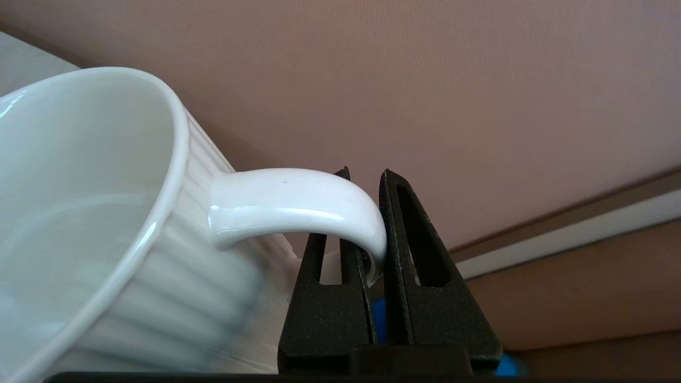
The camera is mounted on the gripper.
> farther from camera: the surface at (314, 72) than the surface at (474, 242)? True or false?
False
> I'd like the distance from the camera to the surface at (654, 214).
36.3 cm
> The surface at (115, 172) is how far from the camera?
12.1 cm
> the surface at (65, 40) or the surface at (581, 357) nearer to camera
The surface at (65, 40)
